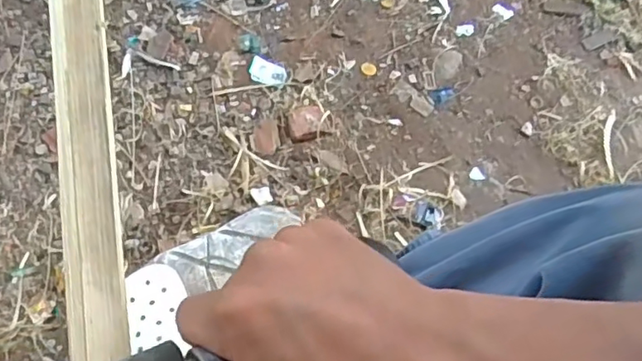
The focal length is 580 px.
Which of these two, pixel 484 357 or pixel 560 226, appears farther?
pixel 560 226

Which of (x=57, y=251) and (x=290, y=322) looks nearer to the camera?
(x=290, y=322)

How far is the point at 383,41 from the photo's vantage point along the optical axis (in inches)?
56.83

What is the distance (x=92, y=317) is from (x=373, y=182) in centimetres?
109.7

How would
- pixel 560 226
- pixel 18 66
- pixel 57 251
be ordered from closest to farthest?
pixel 560 226 → pixel 57 251 → pixel 18 66

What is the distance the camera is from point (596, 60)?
1462 millimetres

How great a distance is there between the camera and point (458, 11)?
1.511m

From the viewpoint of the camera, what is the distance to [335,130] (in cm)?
133.1

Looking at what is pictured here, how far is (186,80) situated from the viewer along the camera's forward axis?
52.72 inches

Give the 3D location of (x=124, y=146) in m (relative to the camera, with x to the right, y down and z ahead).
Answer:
(-0.432, -0.075, 1.250)

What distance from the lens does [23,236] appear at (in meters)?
1.148

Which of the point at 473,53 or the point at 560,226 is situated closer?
the point at 560,226

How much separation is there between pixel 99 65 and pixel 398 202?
1.072 meters

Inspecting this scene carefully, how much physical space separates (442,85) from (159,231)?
2.434 feet

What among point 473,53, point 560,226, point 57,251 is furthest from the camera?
point 473,53

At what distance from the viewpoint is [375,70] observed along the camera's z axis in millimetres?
1409

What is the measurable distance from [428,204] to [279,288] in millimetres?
1071

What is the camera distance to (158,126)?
1.284 metres

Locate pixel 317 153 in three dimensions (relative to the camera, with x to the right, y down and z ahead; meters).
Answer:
(-0.009, -0.059, 1.297)

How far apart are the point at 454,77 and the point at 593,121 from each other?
322 mm

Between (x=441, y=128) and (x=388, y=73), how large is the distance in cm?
18.4

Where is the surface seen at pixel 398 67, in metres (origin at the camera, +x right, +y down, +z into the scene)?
(0.184, -0.272, 1.418)

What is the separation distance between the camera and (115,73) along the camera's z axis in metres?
1.342
